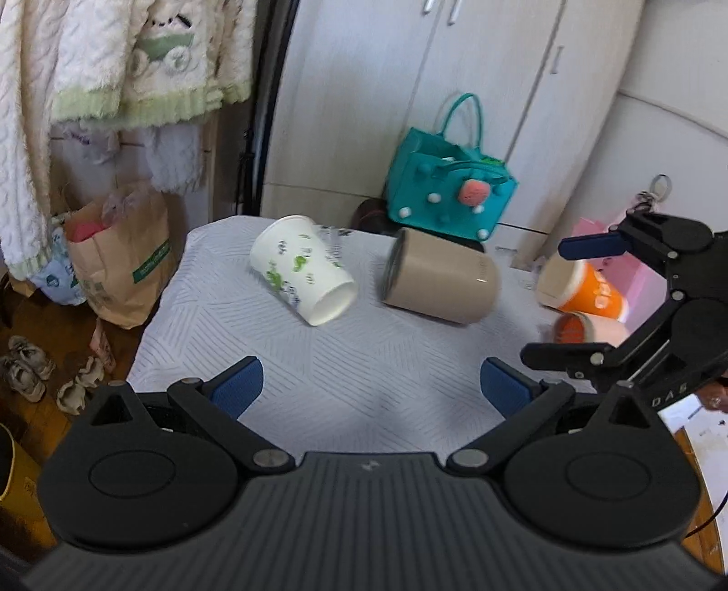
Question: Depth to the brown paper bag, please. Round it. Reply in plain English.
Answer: The range from the camera to the brown paper bag is 70cm.

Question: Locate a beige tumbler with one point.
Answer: (439, 276)

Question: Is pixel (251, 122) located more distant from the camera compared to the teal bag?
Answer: Yes.

